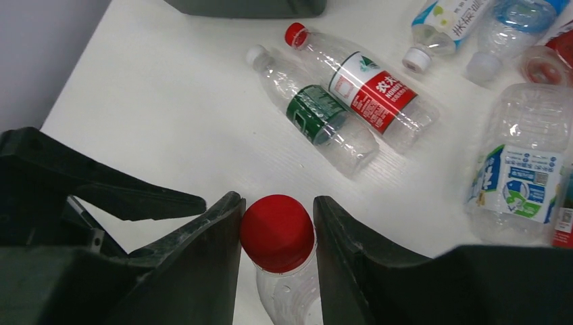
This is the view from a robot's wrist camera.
### Camera distance of the green label located at (313, 108)? A rough figure will do.
36 cm

### Check whether the width of the bottle located at (361, 82) is under 4 cm.
no

### If you measured the bottle located at (361, 82) with a tape, what would you get along its longest side? A rough figure will do.
22 cm

